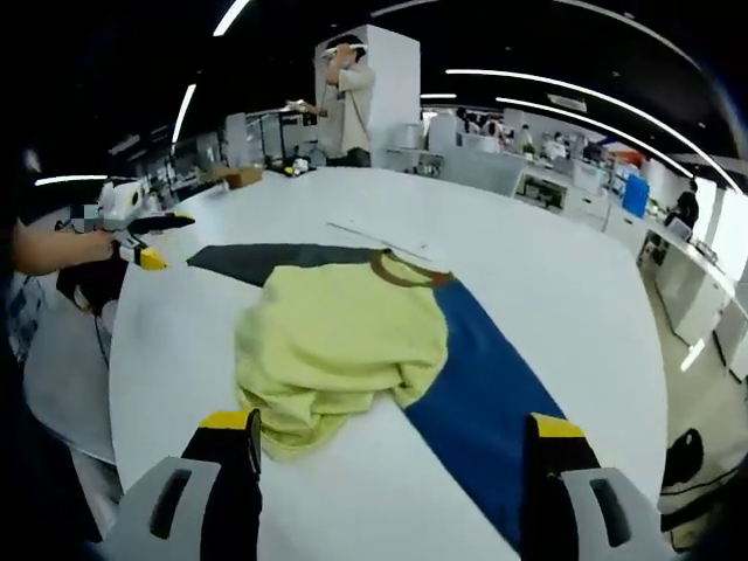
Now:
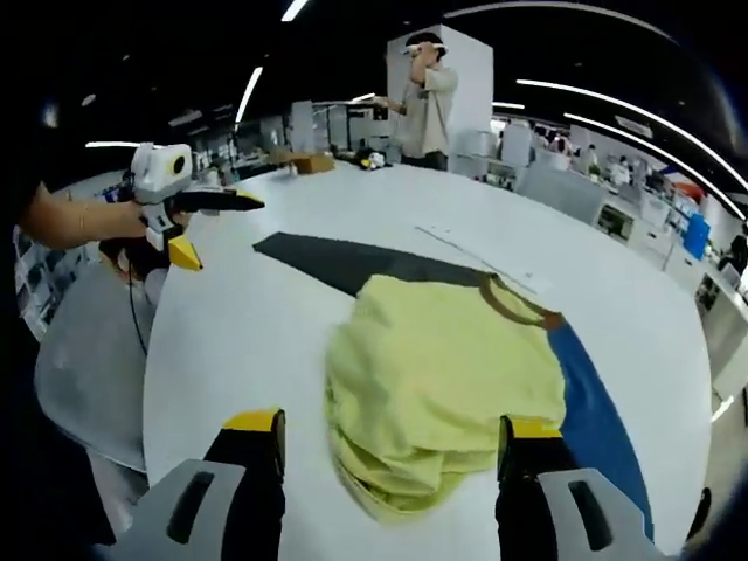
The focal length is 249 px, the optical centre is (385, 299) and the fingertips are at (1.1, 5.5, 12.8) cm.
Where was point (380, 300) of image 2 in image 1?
[278, 285]
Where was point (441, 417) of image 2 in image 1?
[320, 367]
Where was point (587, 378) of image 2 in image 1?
[479, 326]
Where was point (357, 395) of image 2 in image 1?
[250, 355]
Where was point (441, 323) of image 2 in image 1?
[331, 296]
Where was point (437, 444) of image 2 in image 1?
[311, 385]
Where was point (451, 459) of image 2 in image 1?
[327, 400]
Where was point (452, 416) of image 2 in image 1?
[330, 365]
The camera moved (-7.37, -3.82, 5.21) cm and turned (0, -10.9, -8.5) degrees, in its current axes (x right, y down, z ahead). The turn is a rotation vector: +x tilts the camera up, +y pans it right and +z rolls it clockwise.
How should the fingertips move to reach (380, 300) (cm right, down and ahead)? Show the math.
Same point in image 1: (278, 285)
Lens distortion: too large to triangulate
Estimated depth ≈ 29.1 cm
Right of the camera = (x - centre x) · depth / focal length = (380 - 385) · 29.1 / 249 = -0.6 cm
Down from the camera = (y - centre y) · depth / focal length = (300 - 299) · 29.1 / 249 = 0.1 cm
From the fingertips = (right, down, depth) - fingertips = (-0.6, 0.1, 29.1) - (1.1, 5.5, 12.8) = (-1.7, -5.4, 16.3) cm
If I closed now, would that point be between the fingertips? no
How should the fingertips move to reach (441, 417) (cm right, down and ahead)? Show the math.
Same point in image 1: (320, 367)
Lens distortion: too large to triangulate
Estimated depth ≈ 16.0 cm
Right of the camera ≈ 3.9 cm
Down from the camera ≈ 8.4 cm
From the fingertips = (right, down, depth) - fingertips = (3.9, 8.4, 16.0) - (1.1, 5.5, 12.8) = (2.8, 2.9, 3.2) cm
If I closed now, would that point be between the fingertips? no
